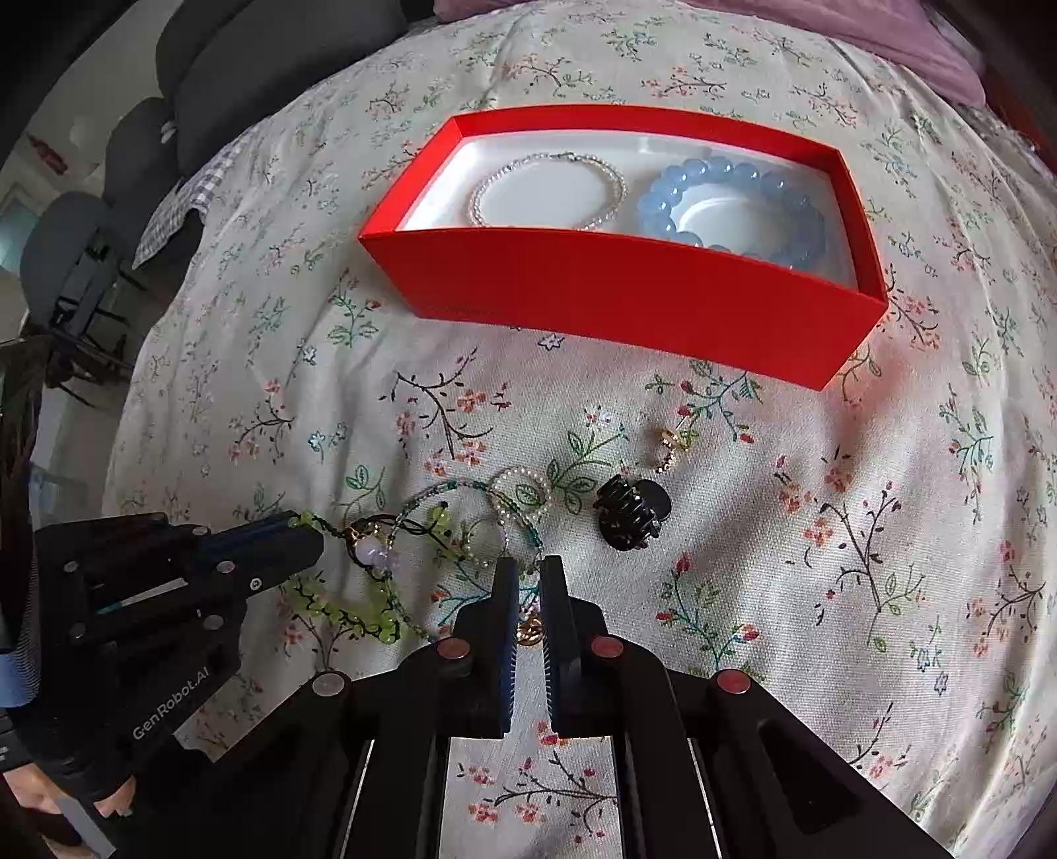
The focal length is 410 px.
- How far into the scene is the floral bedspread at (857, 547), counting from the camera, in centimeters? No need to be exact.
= 11
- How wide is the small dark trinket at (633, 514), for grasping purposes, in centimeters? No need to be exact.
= 2
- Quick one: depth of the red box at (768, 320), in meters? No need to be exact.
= 0.10
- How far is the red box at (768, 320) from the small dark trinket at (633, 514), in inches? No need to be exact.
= 3
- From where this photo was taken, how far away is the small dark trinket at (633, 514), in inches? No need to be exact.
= 5
